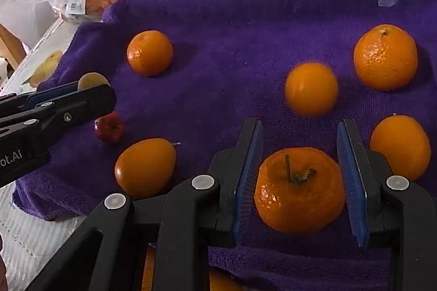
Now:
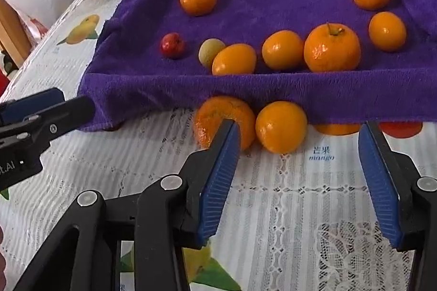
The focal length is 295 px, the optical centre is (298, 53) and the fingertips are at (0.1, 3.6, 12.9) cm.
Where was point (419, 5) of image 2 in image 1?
out of view
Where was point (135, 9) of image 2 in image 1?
[77, 64]
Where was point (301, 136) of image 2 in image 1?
out of view
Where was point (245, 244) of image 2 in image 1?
out of view
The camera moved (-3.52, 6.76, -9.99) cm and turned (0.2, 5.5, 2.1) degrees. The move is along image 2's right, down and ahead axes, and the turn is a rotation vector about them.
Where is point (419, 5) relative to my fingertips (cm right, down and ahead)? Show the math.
Same point in image 1: out of view, so can't triangulate
Depth ≈ 27.6 cm
Right of the camera ≈ 12.1 cm
Down from the camera ≈ -4.8 cm
From the fingertips = (right, down, depth) − fingertips = (12.1, -4.8, 27.6) − (0.1, 3.6, 12.9) = (12.0, -8.4, 14.7) cm
Between the fingers? no
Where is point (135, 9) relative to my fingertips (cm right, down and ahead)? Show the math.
Same point in image 1: (77, 64)
Lens distortion: too large to triangulate
Depth ≈ 28.9 cm
Right of the camera ≈ -18.2 cm
Down from the camera ≈ -4.8 cm
From the fingertips = (right, down, depth) − fingertips = (-18.2, -4.8, 28.9) − (0.1, 3.6, 12.9) = (-18.3, -8.4, 16.0) cm
Between the fingers? no
